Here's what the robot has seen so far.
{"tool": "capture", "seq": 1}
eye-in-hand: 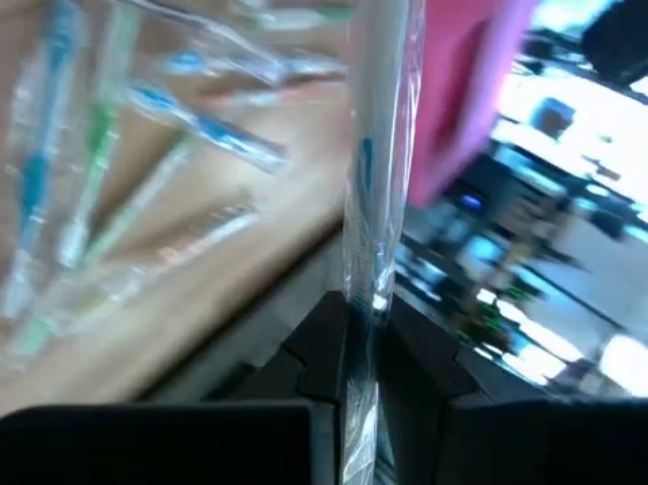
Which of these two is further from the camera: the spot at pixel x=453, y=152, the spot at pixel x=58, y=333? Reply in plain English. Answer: The spot at pixel x=453, y=152 sits farther back.
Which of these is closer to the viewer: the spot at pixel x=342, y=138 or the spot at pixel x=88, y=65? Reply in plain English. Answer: Closer: the spot at pixel x=88, y=65
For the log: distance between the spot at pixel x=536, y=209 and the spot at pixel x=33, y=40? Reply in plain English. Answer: That's roughly 3911mm.
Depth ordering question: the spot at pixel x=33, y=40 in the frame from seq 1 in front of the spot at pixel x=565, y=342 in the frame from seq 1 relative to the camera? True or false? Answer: True.
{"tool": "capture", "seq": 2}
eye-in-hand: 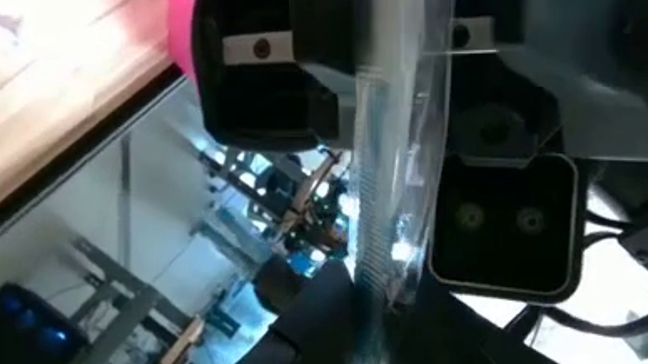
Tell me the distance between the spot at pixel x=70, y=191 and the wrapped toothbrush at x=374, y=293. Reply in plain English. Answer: Just about 2762mm.
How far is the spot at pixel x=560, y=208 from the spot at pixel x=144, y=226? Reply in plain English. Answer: 3847mm or so.
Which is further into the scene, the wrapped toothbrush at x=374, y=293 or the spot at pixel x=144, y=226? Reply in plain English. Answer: My answer is the spot at pixel x=144, y=226.
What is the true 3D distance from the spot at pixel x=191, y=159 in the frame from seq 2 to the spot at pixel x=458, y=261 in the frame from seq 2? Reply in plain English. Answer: It's about 3739mm.
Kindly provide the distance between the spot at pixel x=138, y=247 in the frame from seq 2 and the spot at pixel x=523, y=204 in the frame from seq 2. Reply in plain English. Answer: Somewhere around 4029mm.
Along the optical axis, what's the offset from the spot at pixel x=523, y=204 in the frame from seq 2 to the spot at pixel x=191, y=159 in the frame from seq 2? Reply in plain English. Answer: I'd say 3609mm.
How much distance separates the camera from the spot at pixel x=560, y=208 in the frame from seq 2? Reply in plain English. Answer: 173mm from the camera.
